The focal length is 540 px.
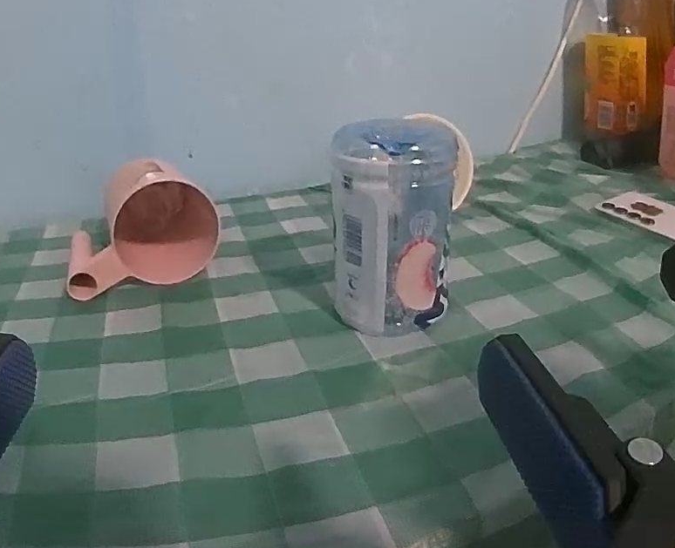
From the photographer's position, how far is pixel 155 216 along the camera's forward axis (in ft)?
1.339

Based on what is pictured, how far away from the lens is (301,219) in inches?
17.99

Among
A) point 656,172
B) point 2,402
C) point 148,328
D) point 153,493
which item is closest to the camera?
point 2,402

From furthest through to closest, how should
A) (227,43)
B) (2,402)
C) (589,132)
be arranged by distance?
(589,132)
(227,43)
(2,402)

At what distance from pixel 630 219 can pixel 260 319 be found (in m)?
0.315

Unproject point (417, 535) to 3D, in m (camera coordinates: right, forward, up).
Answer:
(0.032, 0.178, -0.096)

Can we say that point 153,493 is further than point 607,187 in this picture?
No

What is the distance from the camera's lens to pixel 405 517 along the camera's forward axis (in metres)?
0.186

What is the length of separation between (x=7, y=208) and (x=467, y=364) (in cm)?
41.8

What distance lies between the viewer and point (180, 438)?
0.221 metres

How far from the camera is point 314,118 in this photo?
510mm

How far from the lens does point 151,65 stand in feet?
1.414

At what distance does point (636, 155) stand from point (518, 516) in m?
0.506

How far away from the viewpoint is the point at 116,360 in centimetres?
27.1

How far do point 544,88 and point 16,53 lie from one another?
589mm

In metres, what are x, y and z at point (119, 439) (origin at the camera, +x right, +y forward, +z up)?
(-0.093, 0.218, -0.077)

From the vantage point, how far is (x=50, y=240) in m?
0.416

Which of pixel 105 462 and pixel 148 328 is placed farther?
pixel 148 328

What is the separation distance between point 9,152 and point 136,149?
0.400ft

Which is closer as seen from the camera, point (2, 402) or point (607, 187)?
point (2, 402)

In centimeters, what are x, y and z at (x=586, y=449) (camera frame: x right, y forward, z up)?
(4.0, 7.7, -2.9)

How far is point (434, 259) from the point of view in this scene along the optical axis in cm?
27.9

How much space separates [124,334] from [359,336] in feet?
0.442
